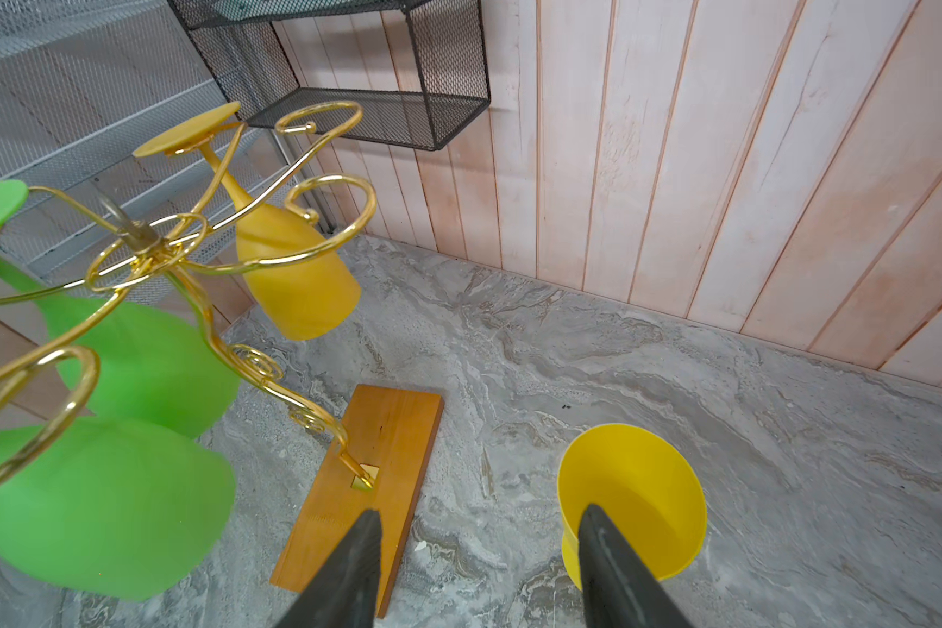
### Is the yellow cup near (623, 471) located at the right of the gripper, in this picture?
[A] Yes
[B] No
[A]

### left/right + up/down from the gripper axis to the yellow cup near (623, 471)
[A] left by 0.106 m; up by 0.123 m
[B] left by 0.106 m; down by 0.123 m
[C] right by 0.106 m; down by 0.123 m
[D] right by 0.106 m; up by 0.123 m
[C]

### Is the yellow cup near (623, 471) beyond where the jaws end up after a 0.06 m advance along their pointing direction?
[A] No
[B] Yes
[B]

